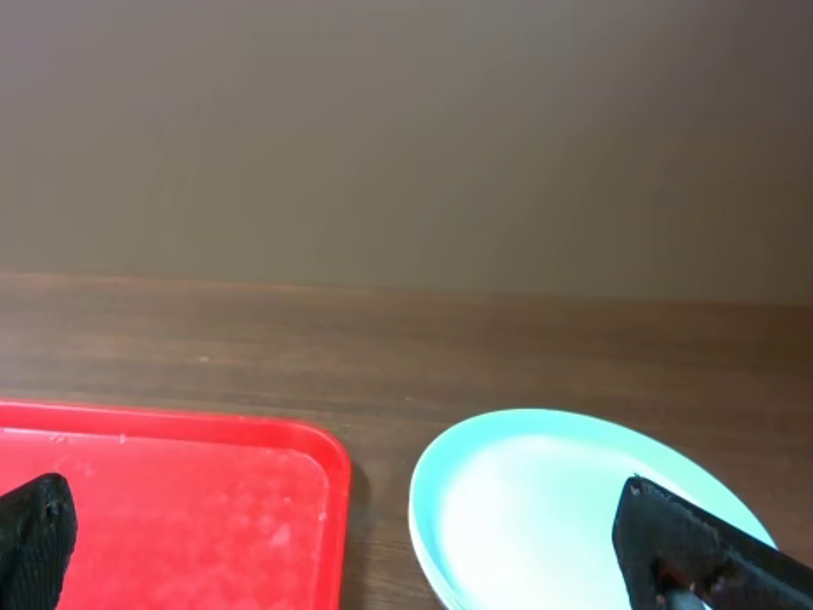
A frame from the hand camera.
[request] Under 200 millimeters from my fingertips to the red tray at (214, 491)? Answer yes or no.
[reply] no
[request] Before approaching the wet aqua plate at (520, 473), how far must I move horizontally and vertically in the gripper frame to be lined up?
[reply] right 111 millimeters, down 181 millimeters
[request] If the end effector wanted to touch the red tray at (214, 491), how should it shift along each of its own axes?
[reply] left 82 millimeters, down 182 millimeters, forward 192 millimeters
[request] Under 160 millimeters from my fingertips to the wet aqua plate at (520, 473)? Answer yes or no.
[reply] no
